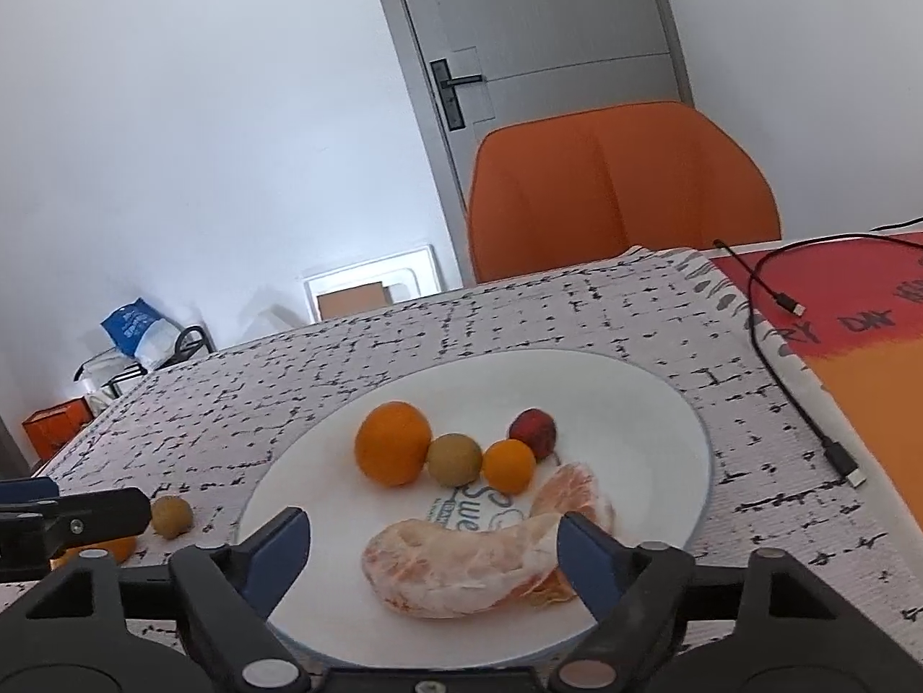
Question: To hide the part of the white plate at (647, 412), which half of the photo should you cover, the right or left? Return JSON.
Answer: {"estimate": "right"}

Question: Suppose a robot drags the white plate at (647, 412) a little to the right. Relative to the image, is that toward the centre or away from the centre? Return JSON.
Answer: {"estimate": "away from the centre"}

